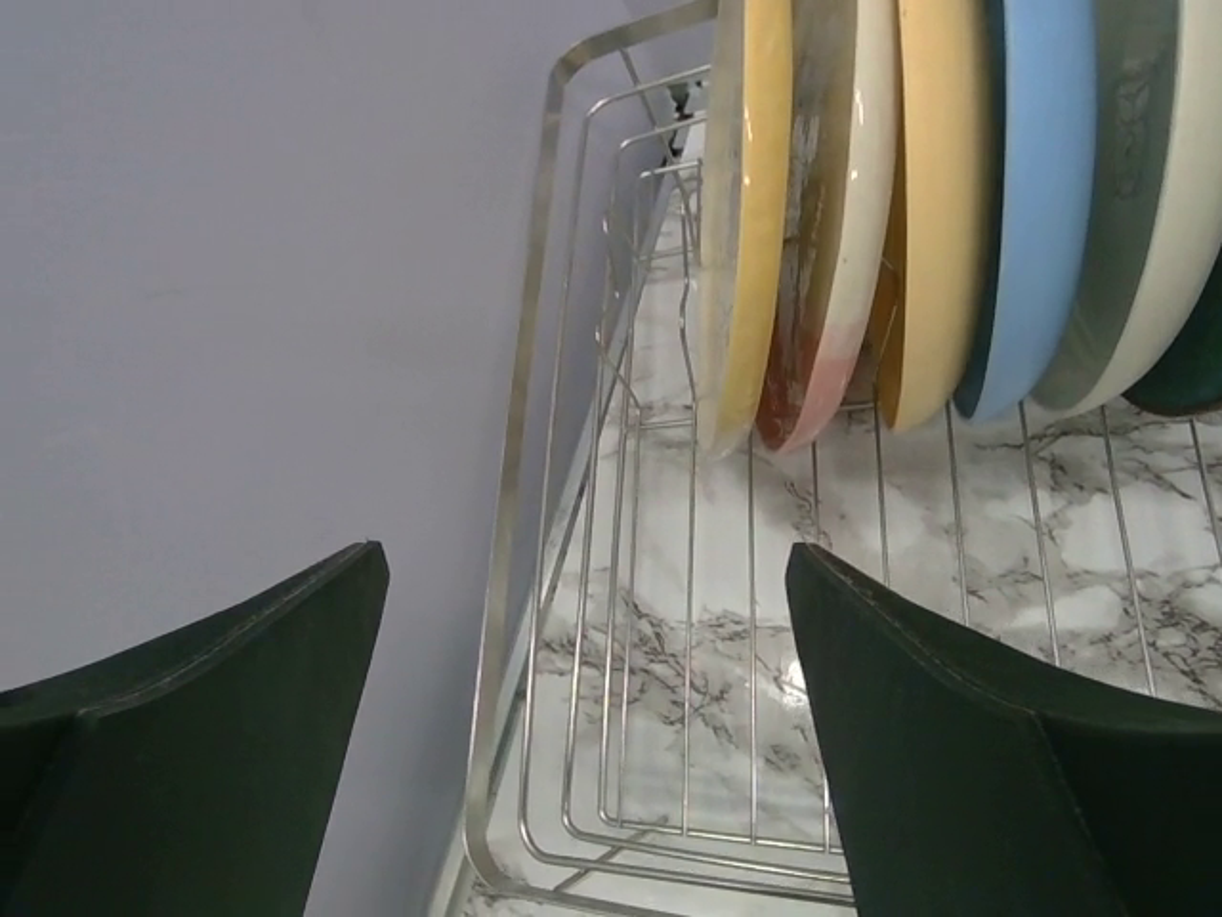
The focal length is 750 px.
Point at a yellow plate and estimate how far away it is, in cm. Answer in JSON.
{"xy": [930, 277], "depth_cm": 21.5}
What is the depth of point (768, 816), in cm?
33.1
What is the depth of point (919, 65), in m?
0.197
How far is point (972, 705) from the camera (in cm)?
7.4
